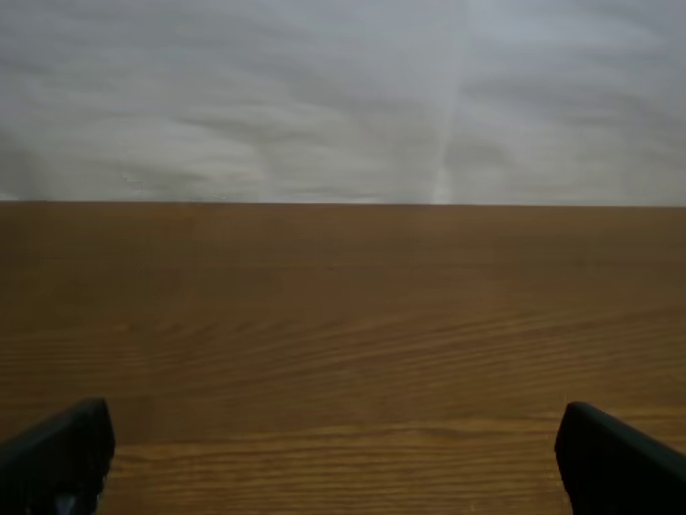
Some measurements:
Query: Please tell me the depth of point (x=403, y=302) as seen from the camera.
a. 10.8 centimeters
b. 45.3 centimeters
c. 92.9 centimeters
d. 22.1 centimeters
Result: b
Query: Please tell me the depth of point (x=230, y=457) as seen from the camera.
a. 18.9 centimeters
b. 28.7 centimeters
Result: b
Query: Please tell me the depth of point (x=395, y=67) as seen from the camera.
a. 58.0 centimeters
b. 255.6 centimeters
c. 536.5 centimeters
d. 121.8 centimeters
Result: a
Query: Please tell me the depth of point (x=615, y=378) as seen from the camera.
a. 38.1 centimeters
b. 21.5 centimeters
Result: a
Query: Please tell me the depth of point (x=295, y=344) as seen from the camera.
a. 38.7 centimeters
b. 19.0 centimeters
c. 4.6 centimeters
d. 9.3 centimeters
Result: a
